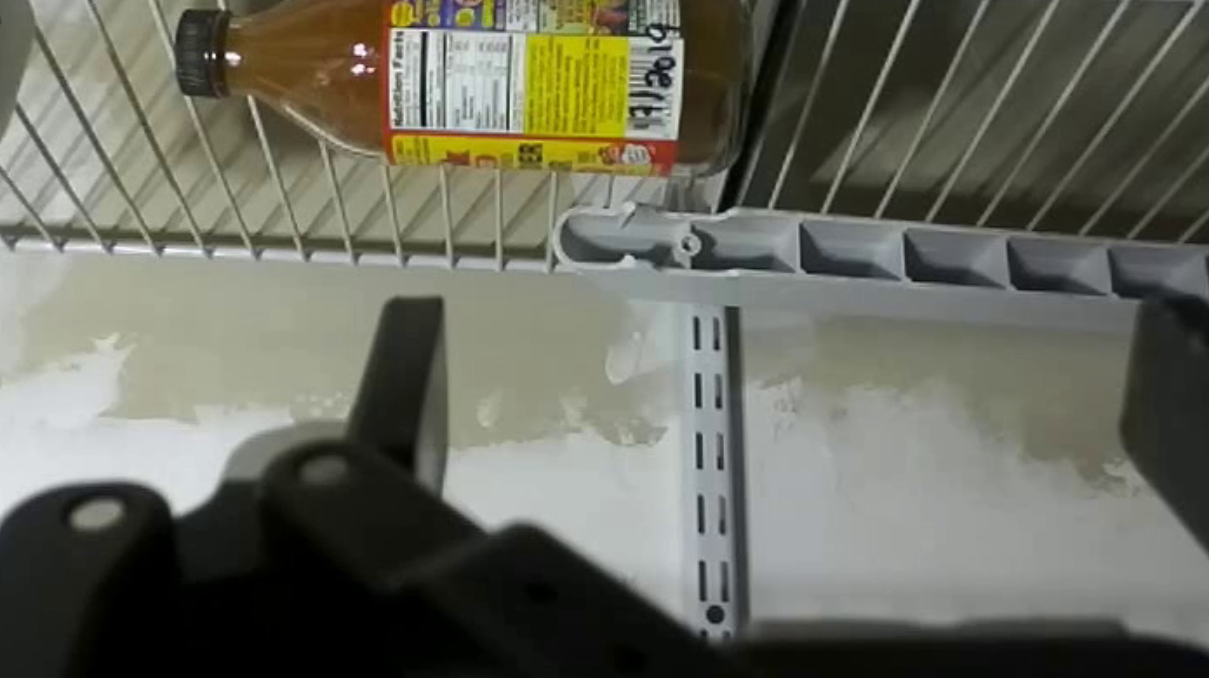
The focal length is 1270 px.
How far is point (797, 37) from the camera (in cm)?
49.2
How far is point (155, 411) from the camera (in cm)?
64.2
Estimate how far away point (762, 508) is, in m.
0.62
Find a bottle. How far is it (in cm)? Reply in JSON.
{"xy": [440, 63], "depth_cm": 40.9}
